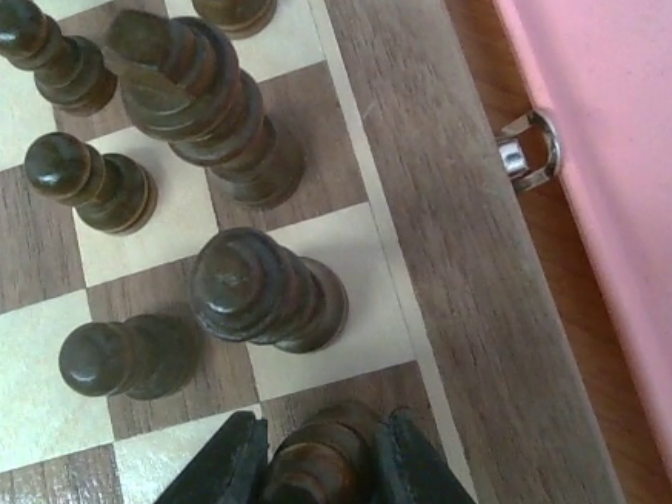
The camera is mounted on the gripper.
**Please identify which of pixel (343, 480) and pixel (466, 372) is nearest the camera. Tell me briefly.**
Pixel (343, 480), I think.

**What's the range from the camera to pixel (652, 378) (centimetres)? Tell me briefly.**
Roughly 11.4 cm from the viewpoint.

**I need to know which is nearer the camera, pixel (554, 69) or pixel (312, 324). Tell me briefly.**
Looks like pixel (312, 324).

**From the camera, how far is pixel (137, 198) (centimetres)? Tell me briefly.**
Its depth is about 11.5 cm.

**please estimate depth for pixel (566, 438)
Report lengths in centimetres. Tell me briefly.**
Looks like 10.4 cm.

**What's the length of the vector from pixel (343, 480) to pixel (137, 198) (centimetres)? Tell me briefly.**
~6.6 cm

